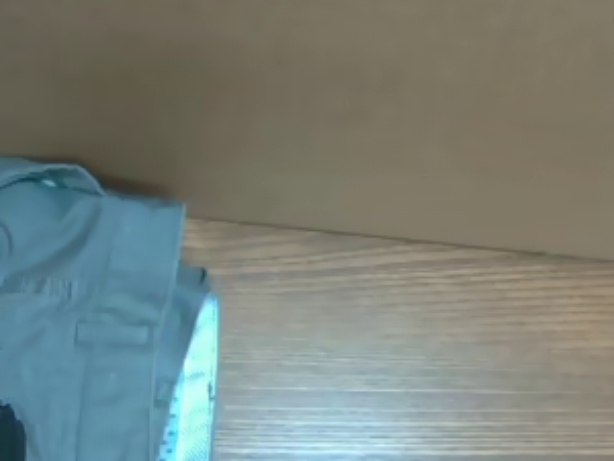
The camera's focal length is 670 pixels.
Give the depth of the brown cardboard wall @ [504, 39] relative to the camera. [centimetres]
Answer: It's about 31.1 centimetres away.
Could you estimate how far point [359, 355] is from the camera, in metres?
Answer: The depth is 0.492 metres.
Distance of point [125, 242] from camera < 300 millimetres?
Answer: no
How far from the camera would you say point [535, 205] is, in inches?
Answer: Close to 18.7 inches.
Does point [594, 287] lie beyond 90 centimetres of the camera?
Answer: no
